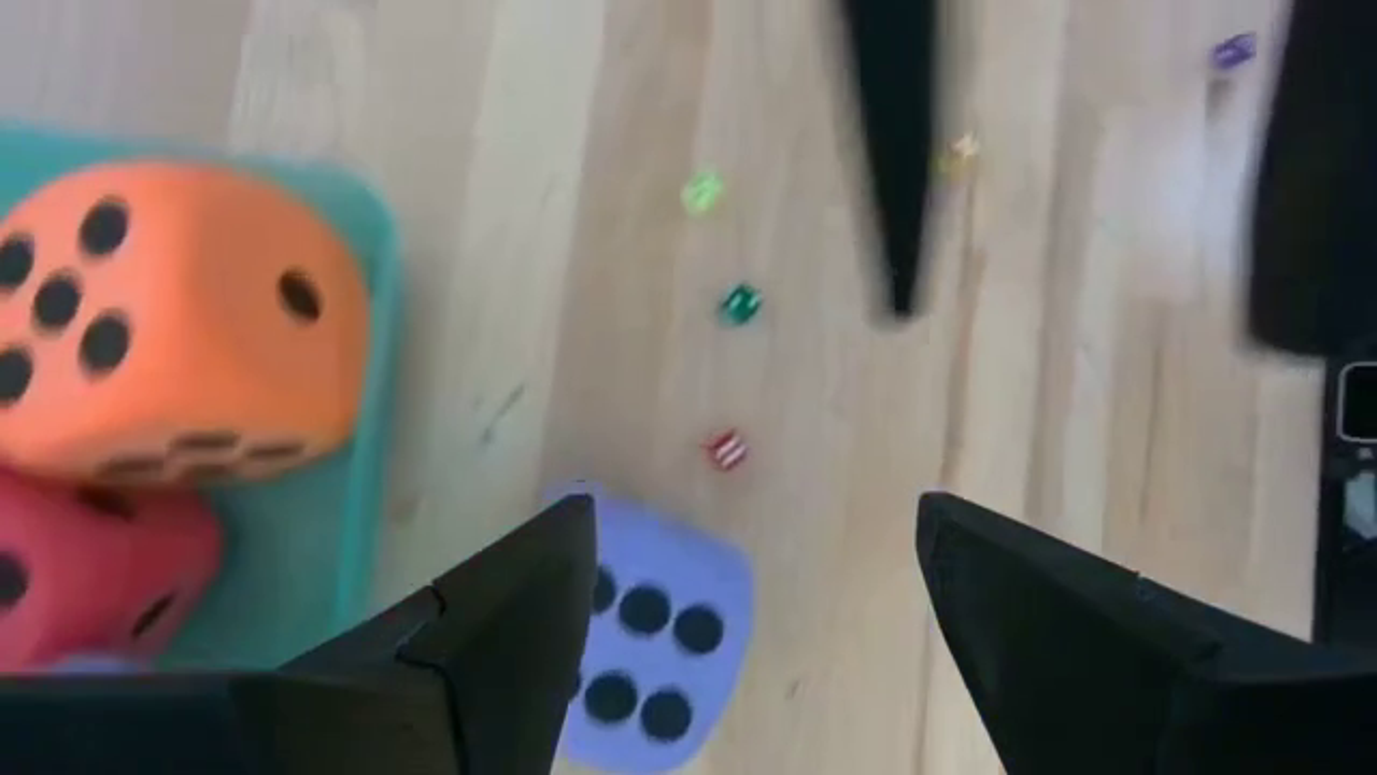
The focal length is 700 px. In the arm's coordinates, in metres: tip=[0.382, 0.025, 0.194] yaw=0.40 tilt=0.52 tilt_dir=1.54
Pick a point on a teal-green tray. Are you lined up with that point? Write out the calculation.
Teal-green tray: pixel (323, 517)
Going straight down, the gripper lands at: (614, 490)
Gap right in the picture ~ -0.115 m
Gap up in the picture ~ -0.011 m
Picture right, in the arm's axes = (cos(yaw), sin(yaw)) = (cos(0.40), sin(0.40)) = (0.921, 0.389)
Picture up, in the arm's axes = (-sin(yaw), cos(yaw)) = (-0.389, 0.921)
Move = gap right * picture right + gap up * picture up = -0.115 * (0.921, 0.389) + (-0.011) * (-0.389, 0.921) = (-0.102, -0.055) m
Goal = tip + move = (0.382, 0.025) + (-0.102, -0.055) = (0.280, -0.030) m
Length of the move = sqrt((-0.102)**2 + (-0.055)**2) = 0.116 m
Lined up (within 0.02 m)? 0.116 >= 0.02, so no
